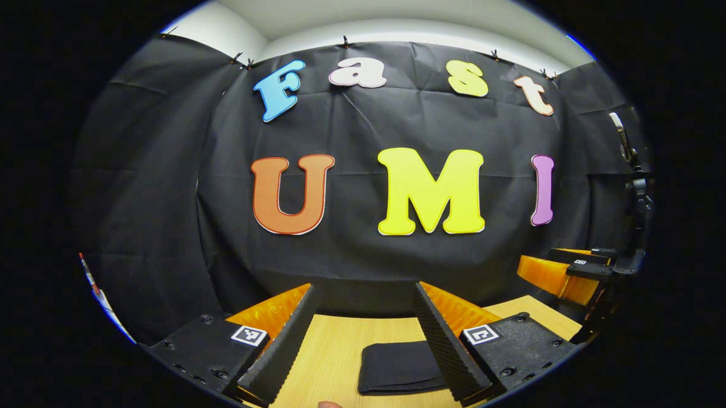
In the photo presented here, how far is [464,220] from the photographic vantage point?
54.1 centimetres

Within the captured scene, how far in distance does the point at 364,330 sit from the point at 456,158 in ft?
2.19

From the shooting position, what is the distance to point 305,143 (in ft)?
2.12

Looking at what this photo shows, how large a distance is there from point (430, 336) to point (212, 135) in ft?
3.29

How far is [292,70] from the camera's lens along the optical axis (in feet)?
2.22

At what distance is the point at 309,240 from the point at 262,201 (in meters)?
0.24

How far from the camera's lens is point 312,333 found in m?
0.46

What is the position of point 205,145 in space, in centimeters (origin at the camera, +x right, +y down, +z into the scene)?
(-70.3, -29.7, 63.4)

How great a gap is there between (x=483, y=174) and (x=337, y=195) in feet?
1.56

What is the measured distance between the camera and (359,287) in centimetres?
55.4

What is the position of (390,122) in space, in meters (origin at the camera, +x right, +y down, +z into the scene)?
(0.090, -0.307, 0.596)

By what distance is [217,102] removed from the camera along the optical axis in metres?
0.64

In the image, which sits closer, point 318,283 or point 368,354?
point 368,354

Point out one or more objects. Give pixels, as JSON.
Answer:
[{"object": "folded jeans", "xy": [400, 367]}]

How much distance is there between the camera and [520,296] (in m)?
0.52

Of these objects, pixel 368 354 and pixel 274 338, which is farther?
pixel 368 354

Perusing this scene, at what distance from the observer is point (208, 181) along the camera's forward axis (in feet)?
2.06

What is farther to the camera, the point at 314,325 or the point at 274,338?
the point at 314,325
